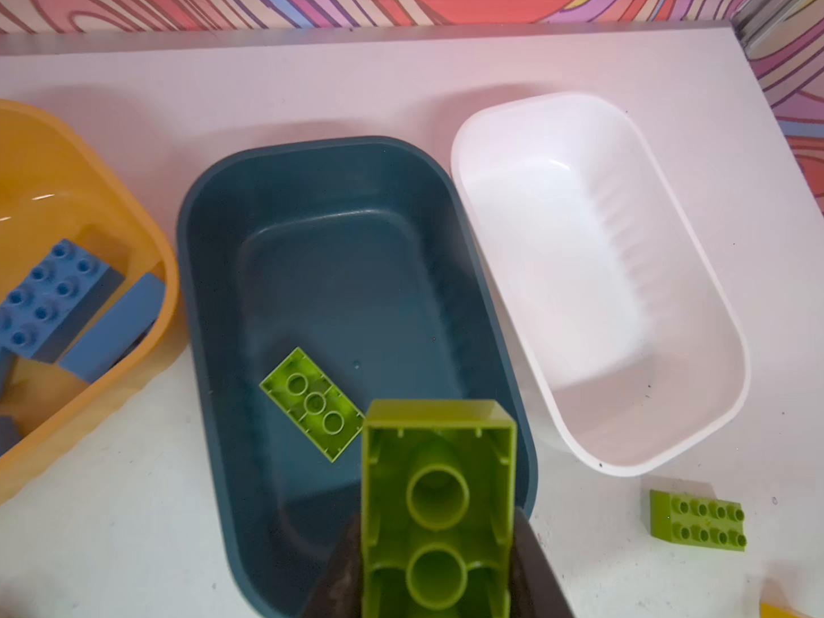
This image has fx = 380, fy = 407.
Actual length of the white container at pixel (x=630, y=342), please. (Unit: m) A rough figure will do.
About 0.25 m
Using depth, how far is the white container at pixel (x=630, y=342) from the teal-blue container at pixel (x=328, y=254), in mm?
About 256 mm
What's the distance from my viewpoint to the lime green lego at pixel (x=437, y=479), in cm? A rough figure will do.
About 8 cm
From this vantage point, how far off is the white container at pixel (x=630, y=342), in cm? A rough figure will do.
About 32 cm
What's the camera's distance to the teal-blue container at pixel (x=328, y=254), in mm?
About 282 mm
